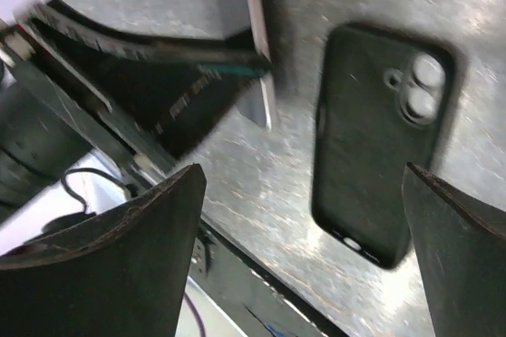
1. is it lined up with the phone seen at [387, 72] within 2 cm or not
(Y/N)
N
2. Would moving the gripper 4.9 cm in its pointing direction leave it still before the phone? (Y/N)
Y
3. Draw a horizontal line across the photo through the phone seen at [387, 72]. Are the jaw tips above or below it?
below
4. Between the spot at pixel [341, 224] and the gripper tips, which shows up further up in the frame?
the gripper tips
